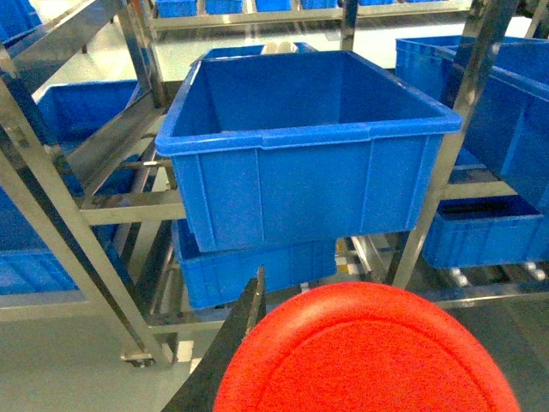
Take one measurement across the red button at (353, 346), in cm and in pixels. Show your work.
True size ≈ 4.9 cm
Endpoints: (238, 346), (483, 346)
Size in the image = 483 − 238 = 245 px
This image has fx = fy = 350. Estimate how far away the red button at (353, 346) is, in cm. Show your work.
Depth = focal length × true size / size in the image = 350 × 4.9 / 245 = 7.0 cm
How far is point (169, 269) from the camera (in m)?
1.102
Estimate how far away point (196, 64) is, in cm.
73.2
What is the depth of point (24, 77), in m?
0.573
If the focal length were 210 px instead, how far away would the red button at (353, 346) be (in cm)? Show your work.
Depth = focal length × true size / size in the image = 210 × 4.9 / 245 = 4.2 cm
